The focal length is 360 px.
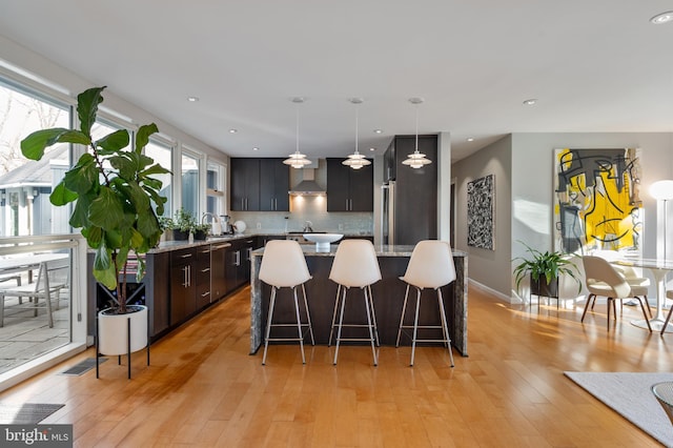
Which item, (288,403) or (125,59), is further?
(125,59)

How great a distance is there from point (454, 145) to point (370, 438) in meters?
5.36

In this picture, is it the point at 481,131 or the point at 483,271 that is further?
the point at 483,271

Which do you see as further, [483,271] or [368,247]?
[483,271]

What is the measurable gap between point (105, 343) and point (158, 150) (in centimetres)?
307

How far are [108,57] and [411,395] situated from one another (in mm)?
3545

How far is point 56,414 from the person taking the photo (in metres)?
2.28

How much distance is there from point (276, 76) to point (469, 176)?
505 centimetres

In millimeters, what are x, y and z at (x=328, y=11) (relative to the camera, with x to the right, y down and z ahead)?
(-50, -1349, 2307)

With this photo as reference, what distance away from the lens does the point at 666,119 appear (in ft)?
15.5

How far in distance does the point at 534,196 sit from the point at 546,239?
0.67m

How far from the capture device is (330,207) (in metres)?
7.60

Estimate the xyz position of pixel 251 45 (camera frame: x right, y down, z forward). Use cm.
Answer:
(-65, -136, 278)

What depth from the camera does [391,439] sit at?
2.04 meters

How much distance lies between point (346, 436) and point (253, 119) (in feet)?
12.9

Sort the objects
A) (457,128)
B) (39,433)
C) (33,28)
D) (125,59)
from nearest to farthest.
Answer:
(39,433), (33,28), (125,59), (457,128)

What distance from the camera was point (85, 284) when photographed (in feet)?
11.5

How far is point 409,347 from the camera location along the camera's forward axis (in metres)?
3.57

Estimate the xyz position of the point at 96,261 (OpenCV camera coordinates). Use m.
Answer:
(-1.79, 0.28, 2.71)

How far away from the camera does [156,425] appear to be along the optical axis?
7.13 feet

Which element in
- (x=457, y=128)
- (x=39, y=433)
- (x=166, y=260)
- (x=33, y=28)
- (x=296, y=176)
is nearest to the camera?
(x=39, y=433)

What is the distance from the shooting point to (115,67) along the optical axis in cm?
320

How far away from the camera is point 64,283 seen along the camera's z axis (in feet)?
11.1
